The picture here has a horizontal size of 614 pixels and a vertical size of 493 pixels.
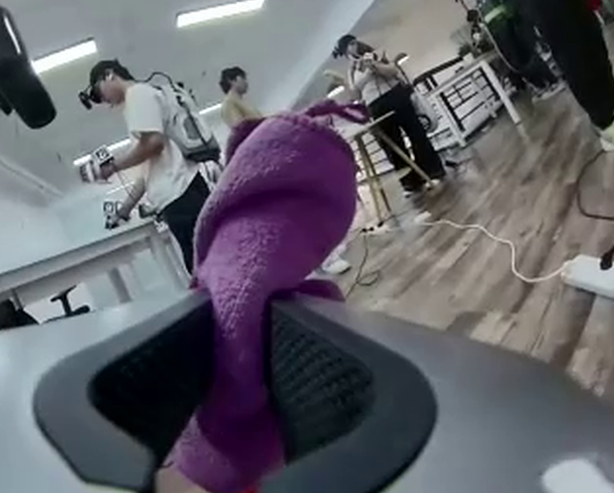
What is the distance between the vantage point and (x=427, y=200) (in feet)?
7.22

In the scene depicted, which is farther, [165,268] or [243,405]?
[165,268]

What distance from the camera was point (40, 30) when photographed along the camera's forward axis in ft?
6.28

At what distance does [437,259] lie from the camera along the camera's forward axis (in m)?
1.34

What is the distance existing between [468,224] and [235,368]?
1.59m

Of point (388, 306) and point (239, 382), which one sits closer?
point (239, 382)

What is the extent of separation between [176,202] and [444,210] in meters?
1.54

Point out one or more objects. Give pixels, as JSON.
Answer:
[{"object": "cloth", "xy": [274, 224]}]

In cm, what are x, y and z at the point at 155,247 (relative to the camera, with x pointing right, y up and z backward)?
(-65.3, -3.3, -121.3)

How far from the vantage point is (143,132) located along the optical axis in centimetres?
101.0

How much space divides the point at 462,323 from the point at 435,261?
0.50m

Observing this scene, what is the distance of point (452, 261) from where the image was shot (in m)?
1.25

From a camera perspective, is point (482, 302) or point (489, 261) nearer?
point (482, 302)

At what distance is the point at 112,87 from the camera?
1052 mm

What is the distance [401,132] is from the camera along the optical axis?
7.712 feet

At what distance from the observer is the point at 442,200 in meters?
2.02

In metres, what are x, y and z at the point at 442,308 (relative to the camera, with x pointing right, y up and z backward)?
(0.446, -0.216, -1.009)

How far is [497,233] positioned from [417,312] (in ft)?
1.65
